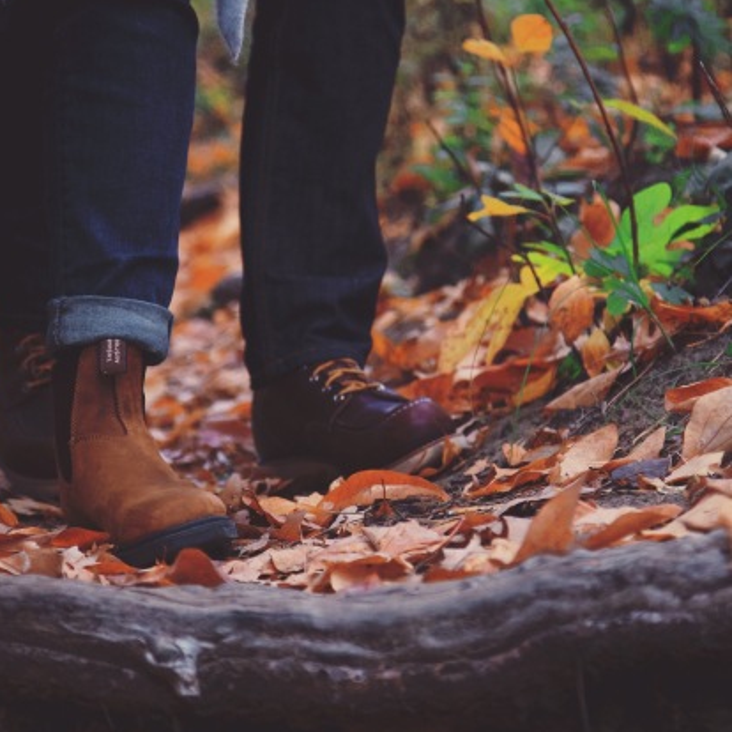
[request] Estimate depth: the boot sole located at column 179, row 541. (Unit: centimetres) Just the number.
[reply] 173.4
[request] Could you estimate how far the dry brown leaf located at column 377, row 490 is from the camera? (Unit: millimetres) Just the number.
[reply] 1953
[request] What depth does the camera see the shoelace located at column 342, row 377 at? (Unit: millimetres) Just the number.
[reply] 2126
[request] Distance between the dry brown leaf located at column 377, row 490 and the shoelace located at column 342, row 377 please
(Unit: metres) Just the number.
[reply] 0.204
